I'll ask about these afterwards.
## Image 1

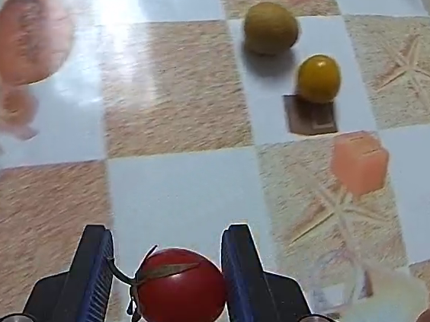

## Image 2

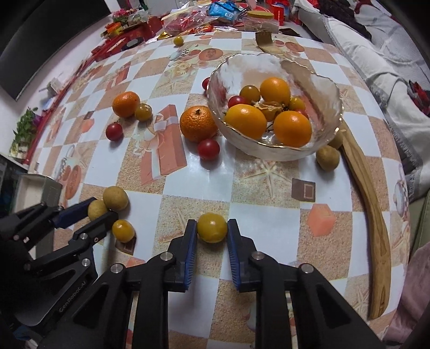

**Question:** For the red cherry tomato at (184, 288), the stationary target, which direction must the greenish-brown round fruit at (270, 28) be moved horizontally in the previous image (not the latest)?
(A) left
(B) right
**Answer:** A

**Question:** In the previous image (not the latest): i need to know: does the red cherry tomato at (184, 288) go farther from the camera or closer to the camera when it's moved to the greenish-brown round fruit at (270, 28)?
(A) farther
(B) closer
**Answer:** A

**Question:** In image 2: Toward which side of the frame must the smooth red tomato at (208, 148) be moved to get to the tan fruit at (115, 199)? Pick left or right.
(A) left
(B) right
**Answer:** A

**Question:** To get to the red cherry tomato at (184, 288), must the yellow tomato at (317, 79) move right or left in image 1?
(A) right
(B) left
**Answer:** B

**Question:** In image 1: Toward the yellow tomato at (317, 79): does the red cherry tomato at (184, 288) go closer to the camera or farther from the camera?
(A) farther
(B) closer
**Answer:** A

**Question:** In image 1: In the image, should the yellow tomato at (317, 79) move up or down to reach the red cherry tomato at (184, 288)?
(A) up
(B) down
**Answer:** B

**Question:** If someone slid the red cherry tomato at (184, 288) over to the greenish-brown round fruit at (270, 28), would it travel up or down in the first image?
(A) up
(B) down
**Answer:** A

